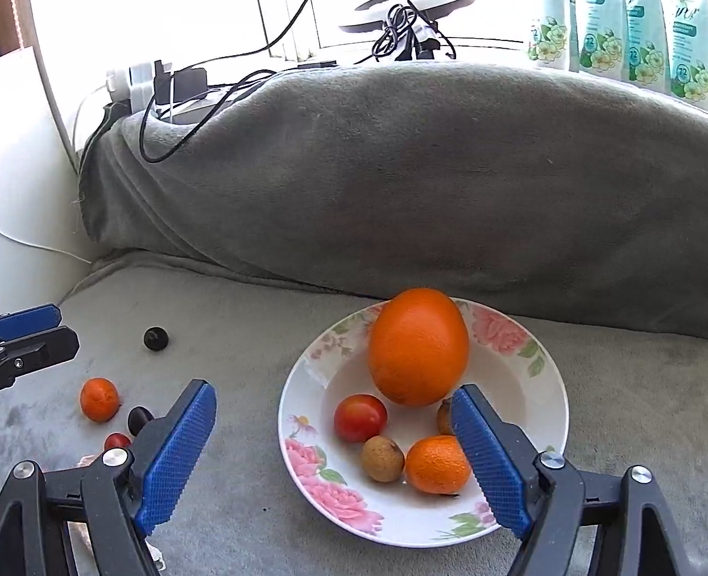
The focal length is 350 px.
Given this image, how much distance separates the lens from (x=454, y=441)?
0.172 meters

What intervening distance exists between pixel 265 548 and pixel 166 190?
0.336m

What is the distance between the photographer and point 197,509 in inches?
7.11

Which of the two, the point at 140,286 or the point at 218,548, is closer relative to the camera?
the point at 218,548

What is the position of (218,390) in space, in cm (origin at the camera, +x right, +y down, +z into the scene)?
(-10.9, 8.2, 25.9)

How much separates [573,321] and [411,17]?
308mm

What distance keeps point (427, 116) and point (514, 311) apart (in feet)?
0.577

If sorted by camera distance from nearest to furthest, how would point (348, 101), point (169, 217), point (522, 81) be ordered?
1. point (522, 81)
2. point (348, 101)
3. point (169, 217)

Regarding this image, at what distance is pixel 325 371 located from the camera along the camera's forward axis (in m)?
0.238

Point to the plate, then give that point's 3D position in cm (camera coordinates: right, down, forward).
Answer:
(545, 390), at (12.3, 6.4, 19.4)

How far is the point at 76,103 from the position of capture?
1.149ft

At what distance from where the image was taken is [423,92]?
0.637 feet

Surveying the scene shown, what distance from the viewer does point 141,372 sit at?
28.0 centimetres

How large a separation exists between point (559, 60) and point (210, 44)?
75.4cm

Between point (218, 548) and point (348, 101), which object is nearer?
point (218, 548)

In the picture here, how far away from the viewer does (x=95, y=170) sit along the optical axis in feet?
1.155

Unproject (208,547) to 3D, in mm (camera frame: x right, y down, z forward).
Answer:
(-87, 161, 159)

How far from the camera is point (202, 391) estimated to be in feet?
0.338
